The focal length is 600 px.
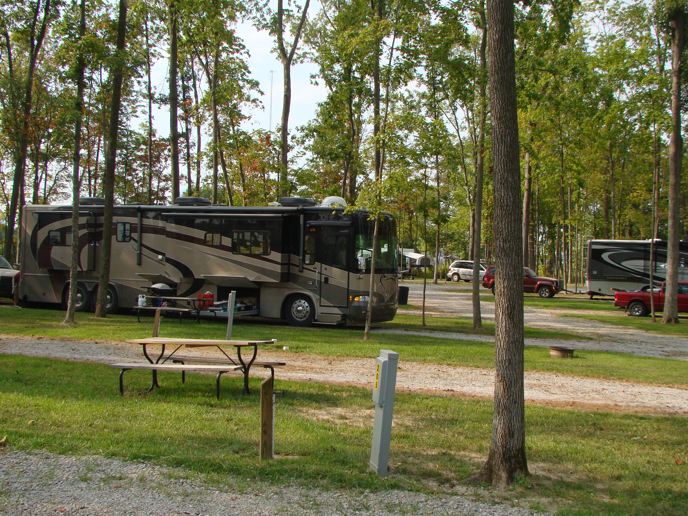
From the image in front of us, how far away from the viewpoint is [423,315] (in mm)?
18631

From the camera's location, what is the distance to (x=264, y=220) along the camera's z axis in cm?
1669

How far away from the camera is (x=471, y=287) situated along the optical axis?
4345cm

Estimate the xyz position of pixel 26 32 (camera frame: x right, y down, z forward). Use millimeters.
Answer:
(-12972, -9242, 24886)

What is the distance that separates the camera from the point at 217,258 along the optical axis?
17207 millimetres

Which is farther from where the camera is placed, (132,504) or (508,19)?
(508,19)

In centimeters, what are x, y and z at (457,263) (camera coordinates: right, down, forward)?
(968, 43, 5053)

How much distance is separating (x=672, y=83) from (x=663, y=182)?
22.0 meters

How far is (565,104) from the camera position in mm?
18557

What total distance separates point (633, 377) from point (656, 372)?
979mm

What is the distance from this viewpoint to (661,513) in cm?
445

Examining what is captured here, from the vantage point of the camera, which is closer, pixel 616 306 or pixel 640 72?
pixel 640 72

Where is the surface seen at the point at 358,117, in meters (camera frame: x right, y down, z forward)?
(0.71, -6.93, 29.37)

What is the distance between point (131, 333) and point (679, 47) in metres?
20.5

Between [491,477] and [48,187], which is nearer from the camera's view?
[491,477]

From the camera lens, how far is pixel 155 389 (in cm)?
802

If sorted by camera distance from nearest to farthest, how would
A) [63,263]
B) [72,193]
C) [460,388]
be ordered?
1. [460,388]
2. [72,193]
3. [63,263]

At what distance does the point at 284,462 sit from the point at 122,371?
3.29m

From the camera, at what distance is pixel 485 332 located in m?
16.7

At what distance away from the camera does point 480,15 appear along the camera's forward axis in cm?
1605

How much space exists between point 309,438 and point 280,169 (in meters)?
19.6

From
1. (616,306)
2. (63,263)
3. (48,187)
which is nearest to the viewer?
(63,263)

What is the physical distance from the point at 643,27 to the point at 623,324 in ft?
41.1
